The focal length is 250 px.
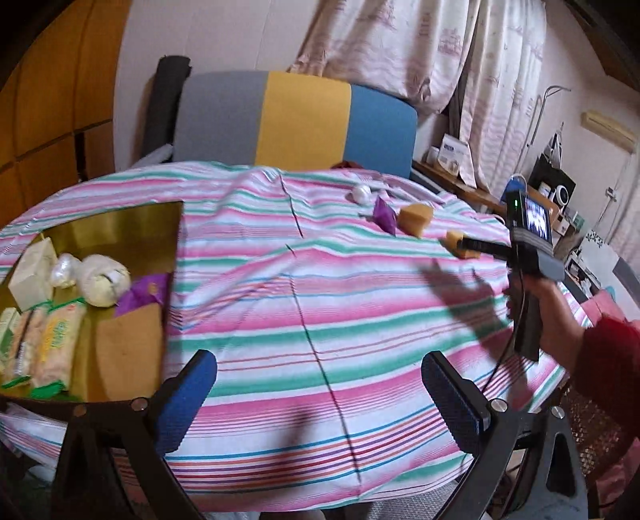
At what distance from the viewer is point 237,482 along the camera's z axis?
113 mm

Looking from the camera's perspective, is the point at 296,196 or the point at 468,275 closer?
the point at 468,275

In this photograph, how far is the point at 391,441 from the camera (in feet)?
0.501

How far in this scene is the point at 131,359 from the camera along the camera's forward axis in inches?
4.95

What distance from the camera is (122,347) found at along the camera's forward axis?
0.422ft

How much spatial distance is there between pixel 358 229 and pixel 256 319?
232 millimetres

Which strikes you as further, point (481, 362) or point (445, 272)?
point (445, 272)

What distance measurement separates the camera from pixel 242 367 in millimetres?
182

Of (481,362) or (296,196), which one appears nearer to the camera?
(481,362)

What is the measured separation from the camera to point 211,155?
0.869 m

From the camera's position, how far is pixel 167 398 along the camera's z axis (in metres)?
0.067

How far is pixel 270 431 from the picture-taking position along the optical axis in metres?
0.147

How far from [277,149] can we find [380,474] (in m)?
1.066

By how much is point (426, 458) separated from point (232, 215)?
1.258ft

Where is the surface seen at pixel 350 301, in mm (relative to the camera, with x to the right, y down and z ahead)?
(35, 23, 265)

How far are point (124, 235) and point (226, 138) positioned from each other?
2.576 feet

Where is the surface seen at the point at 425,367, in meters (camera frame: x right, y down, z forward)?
(0.051, 0.041, 0.102)

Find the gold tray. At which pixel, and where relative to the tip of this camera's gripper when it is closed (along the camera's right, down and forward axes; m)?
(120, 228), offset (-0.282, -0.108, 0.132)
